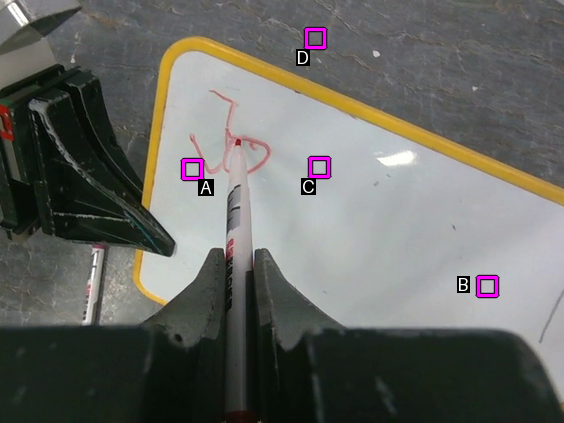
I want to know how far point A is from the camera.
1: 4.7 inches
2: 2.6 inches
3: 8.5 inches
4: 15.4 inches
3
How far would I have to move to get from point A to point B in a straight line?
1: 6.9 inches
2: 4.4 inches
1
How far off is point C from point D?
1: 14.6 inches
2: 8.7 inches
2
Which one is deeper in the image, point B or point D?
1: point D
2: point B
1
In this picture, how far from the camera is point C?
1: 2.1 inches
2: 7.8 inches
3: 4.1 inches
2
